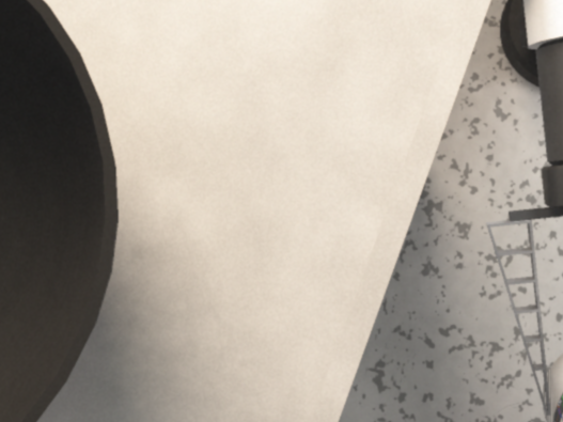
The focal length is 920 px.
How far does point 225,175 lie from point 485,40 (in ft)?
2.094

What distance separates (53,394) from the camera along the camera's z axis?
22.7 cm

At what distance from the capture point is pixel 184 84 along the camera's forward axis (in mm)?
290

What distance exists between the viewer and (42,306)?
0.898ft

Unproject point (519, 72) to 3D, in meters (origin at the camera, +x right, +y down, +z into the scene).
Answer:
(0.224, -0.131, 0.851)

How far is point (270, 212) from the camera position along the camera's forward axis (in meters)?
0.284

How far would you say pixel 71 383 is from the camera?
0.285 m

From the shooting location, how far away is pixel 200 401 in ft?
0.924

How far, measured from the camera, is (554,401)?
577 mm

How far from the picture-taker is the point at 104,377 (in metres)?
0.285

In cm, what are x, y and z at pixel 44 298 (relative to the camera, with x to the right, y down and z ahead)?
(-6.9, 2.6, 27.4)

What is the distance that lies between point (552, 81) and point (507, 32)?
31.0cm

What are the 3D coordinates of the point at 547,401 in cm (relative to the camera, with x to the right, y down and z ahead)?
(16.6, 11.9, 56.3)

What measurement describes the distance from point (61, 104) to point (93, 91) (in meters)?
0.036

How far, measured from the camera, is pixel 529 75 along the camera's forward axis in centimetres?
83.9
